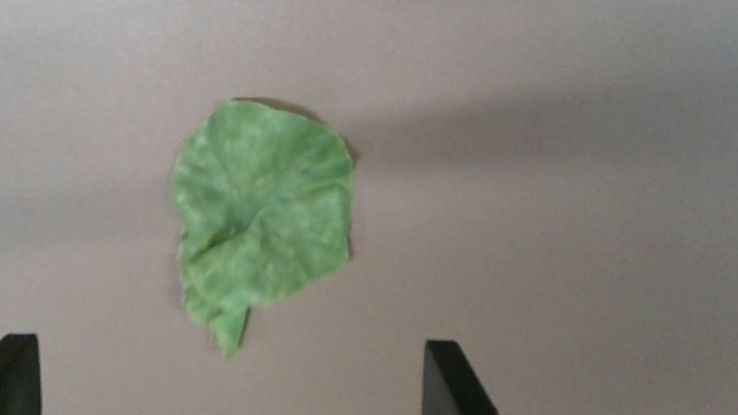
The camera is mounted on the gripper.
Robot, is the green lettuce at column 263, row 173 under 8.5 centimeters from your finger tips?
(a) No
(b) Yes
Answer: (a)
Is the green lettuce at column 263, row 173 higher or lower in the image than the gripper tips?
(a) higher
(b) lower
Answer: (a)
